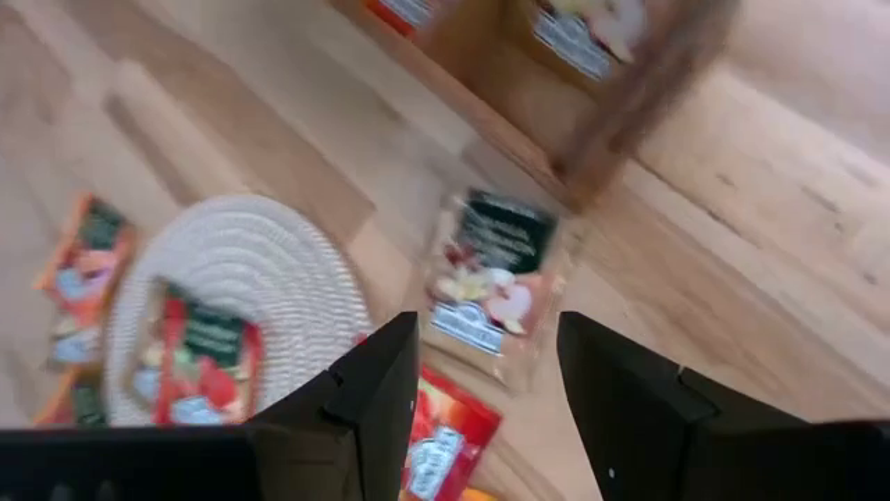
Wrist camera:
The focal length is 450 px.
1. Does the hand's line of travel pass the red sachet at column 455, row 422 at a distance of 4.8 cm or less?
No
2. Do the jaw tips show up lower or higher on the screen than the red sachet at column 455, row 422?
Higher
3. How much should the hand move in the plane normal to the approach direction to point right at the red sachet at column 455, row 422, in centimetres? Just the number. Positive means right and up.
(-1.0, -8.5)
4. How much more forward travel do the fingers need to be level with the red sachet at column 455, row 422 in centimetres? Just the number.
6.3
